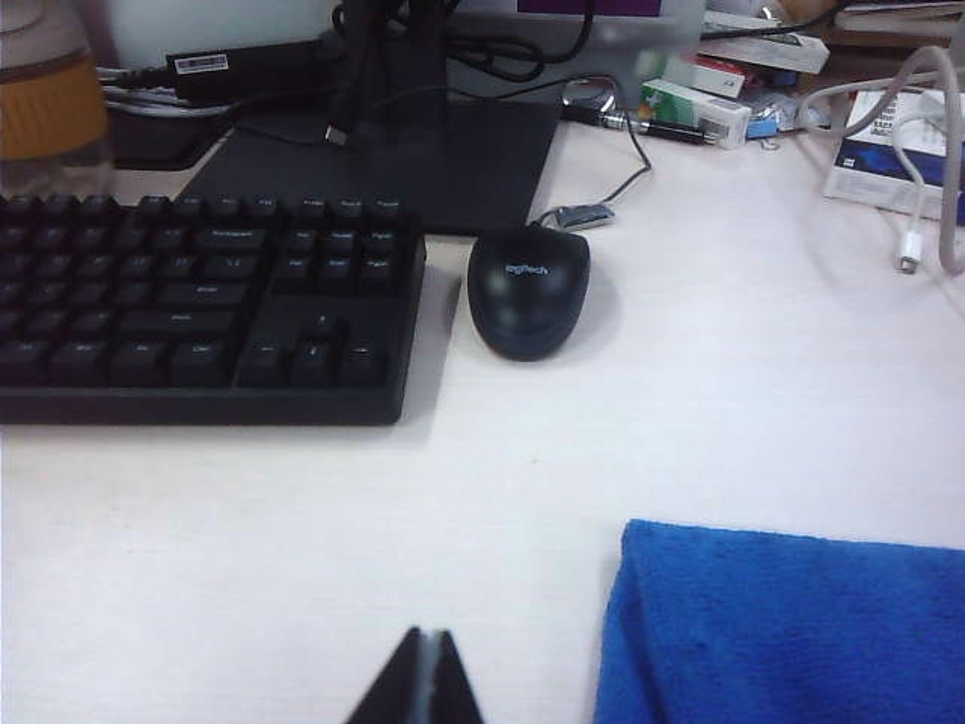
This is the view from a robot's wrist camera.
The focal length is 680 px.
the black keyboard at (196, 309) offset from gripper (L/R) (millimetres; use signs: + is right)	-124
remaining end effector advance to the black keyboard at (196, 309) (millimetres)	210
range to the rag at (784, 626) (millimetres)	205
